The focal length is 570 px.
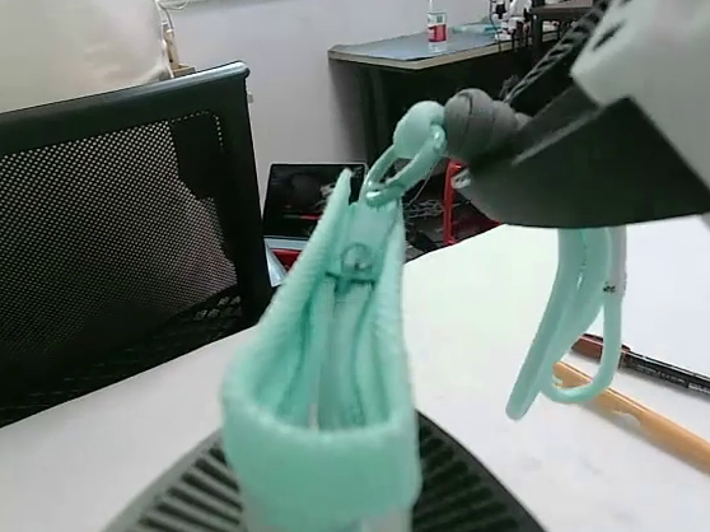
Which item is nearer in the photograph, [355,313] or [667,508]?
[355,313]

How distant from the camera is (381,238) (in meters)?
0.110

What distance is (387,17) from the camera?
2.467 m

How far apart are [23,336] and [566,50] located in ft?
1.938

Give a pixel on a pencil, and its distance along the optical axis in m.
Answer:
(654, 428), 0.311 m

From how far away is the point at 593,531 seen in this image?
265 millimetres

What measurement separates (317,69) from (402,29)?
1.392 ft

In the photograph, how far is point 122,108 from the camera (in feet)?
1.717

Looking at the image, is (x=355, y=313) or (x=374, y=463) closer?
(x=374, y=463)

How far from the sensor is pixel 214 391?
38.4 centimetres

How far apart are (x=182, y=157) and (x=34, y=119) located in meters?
0.134

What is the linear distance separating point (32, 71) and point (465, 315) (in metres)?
0.551

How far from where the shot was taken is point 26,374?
0.597 metres

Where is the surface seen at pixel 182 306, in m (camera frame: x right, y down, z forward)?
(-0.202, 0.047, 0.671)

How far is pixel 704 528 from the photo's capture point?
0.852 feet

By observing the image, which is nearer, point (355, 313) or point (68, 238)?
point (355, 313)

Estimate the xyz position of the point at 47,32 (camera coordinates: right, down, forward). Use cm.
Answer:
(-34.1, -25.9, 64.5)

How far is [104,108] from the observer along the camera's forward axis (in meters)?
0.516
